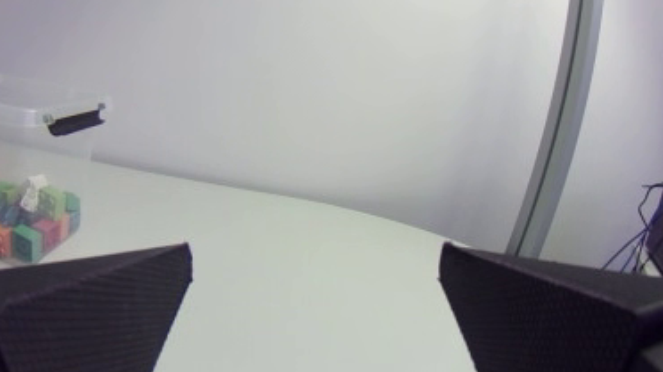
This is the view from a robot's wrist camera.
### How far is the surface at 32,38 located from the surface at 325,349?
Roughly 31.6 in.

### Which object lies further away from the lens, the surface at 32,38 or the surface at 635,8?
The surface at 635,8.

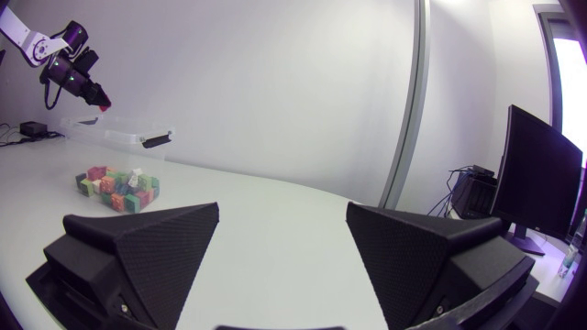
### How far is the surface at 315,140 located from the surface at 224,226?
Roughly 20.9 in.

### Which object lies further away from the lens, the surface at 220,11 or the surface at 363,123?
The surface at 363,123.

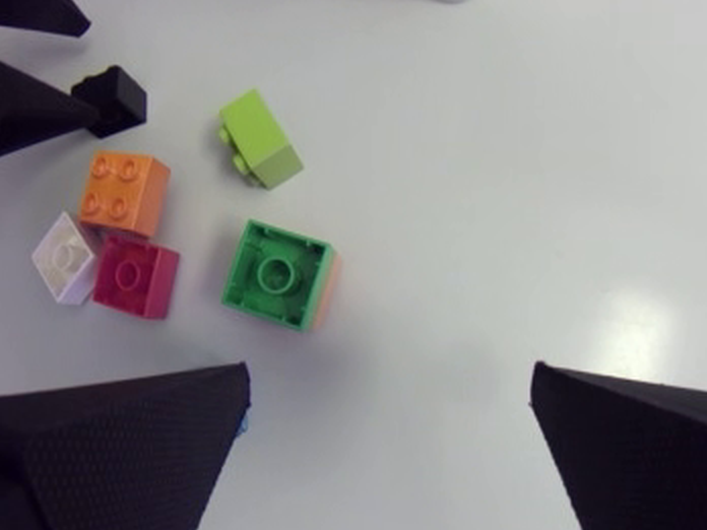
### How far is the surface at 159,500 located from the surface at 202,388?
Roughly 0.9 in.

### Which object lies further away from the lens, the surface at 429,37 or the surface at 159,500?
The surface at 429,37.

